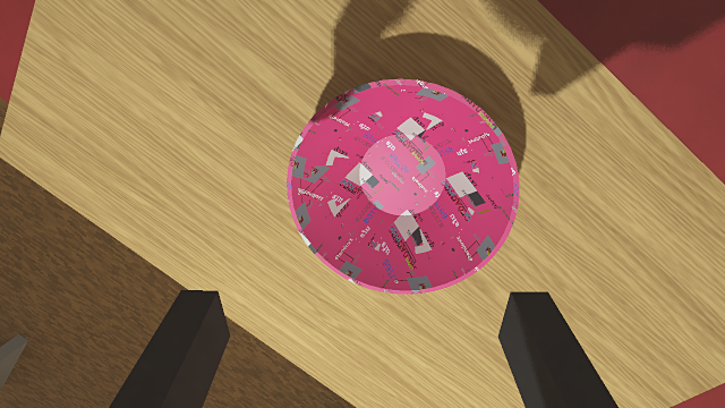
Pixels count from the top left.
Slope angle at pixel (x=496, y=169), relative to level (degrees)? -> ~52°
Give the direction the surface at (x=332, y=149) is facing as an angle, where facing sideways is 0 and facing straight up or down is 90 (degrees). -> ~41°
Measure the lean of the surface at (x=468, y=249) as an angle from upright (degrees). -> ~39°
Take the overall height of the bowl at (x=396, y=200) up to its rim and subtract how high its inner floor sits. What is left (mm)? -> ~43 mm
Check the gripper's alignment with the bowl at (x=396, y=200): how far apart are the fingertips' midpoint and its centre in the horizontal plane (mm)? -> ~5 mm
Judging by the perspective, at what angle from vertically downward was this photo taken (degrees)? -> ~26°
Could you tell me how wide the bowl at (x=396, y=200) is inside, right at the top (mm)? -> ~136 mm
